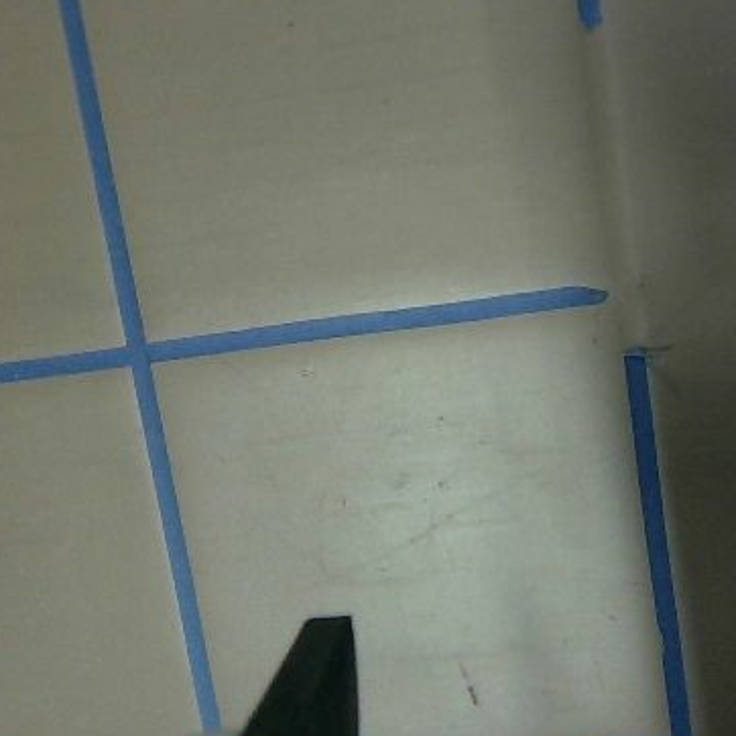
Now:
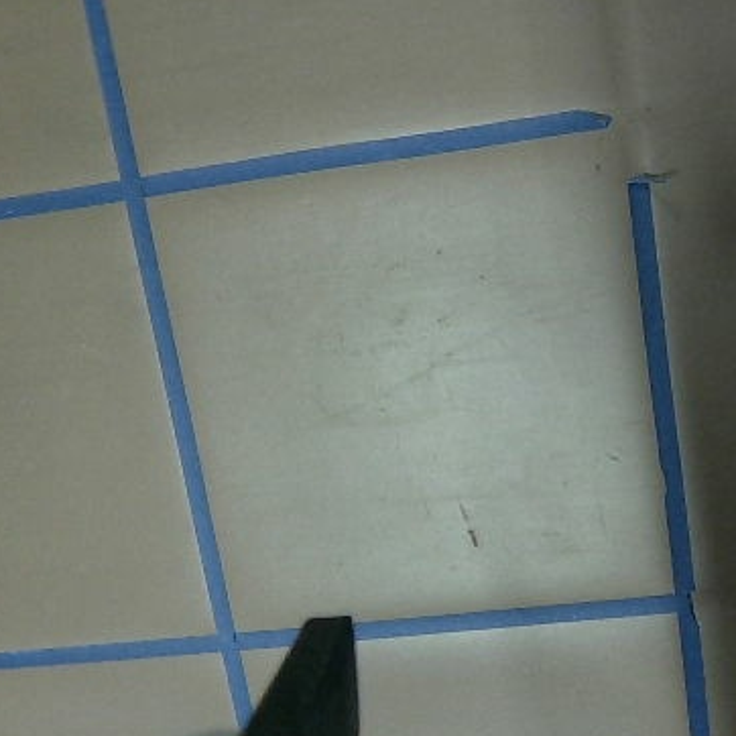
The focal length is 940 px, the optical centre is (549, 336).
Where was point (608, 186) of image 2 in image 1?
[606, 357]
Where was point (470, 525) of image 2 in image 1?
[470, 683]
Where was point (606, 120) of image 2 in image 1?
[603, 296]
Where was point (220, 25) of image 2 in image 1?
[229, 201]
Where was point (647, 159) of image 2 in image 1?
[643, 333]
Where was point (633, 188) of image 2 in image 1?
[629, 360]
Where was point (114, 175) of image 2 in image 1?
[121, 341]
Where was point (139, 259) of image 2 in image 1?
[143, 422]
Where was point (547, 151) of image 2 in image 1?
[547, 324]
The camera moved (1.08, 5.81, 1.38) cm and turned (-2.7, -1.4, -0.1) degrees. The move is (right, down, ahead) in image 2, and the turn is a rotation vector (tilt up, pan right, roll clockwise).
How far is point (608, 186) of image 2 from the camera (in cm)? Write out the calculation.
Same point in image 1: (606, 357)
Lens distortion: small
With the camera's turn undone = (606, 357) rotated by (2.7, 1.4, 0.1) degrees = (629, 313)
Disparity in y = 313 - 186 = 127 px
Pixels from centre = 313 - 336 = -23 px
Depth = (focal length * move down - pixels from centre * move ahead) / disparity = (940 * 5.81 - (-23) * 1.38) / 127 = (5461.4 - (-31.74)) / 127 = 5493.14 / 127 = 43.3 cm
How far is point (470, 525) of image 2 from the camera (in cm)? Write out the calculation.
Same point in image 1: (470, 683)
Lens distortion: small
With the camera's turn undone = (470, 683) rotated by (2.7, 1.4, 0.1) degrees = (494, 633)
Disparity in y = 633 - 525 = 108 px
Pixels from centre = 633 - 336 = 297 px
Depth = (focal length * move down - pixels from centre * move ahead) / disparity = (940 * 5.81 - 297 * 1.38) / 108 = (5461.4 - 409.86) / 108 = 5051.54 / 108 = 46.8 cm
